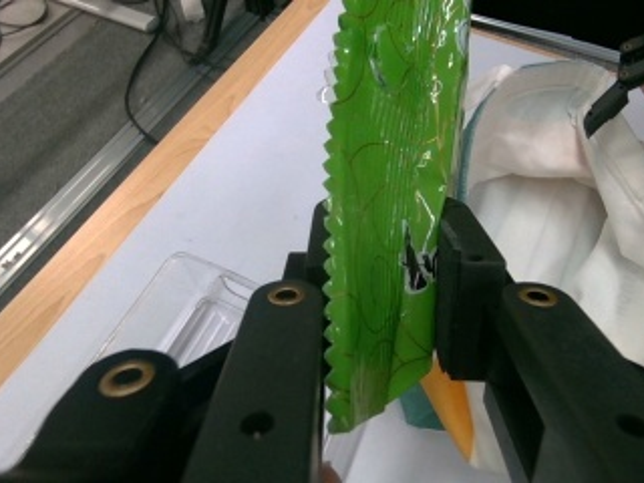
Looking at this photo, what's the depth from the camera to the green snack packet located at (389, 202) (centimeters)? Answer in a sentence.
The green snack packet located at (389, 202) sits 8.5 centimetres from the camera.
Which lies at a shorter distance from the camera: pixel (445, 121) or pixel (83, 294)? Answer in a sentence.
Depth-wise, of pixel (445, 121) and pixel (83, 294), the nearer is pixel (445, 121).
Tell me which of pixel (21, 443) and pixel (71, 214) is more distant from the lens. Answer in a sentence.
Comparing pixel (21, 443) with pixel (71, 214), the object at greater depth is pixel (71, 214).
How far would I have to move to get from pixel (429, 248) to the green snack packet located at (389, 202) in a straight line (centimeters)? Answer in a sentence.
The direct distance between pixel (429, 248) and the green snack packet located at (389, 202) works out to 1.6 centimetres.
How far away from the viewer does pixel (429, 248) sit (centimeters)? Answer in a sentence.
In camera coordinates, pixel (429, 248) has a depth of 9.3 centimetres.
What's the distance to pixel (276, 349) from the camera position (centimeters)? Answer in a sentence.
The distance between the lens and pixel (276, 349) is 6.5 centimetres.
